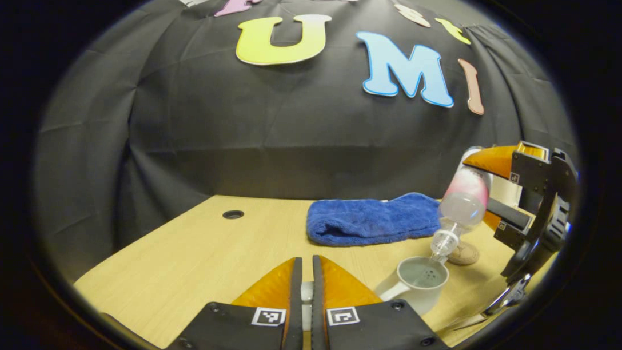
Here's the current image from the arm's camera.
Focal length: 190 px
lens-to-spot at column 259, row 92 distance:
49.8 cm
distance from camera to the spot at column 379, row 78:
48.7 cm
depth at the table at pixel column 197, row 265:
21.6 cm
camera range to the folded blue towel at pixel column 374, row 219:
35.3 cm
sensor-to-teapot lid at pixel column 307, row 294 distance:
8.5 cm
range the table at pixel column 197, row 265 to the folded blue towel at pixel column 374, row 219:
34.5 cm
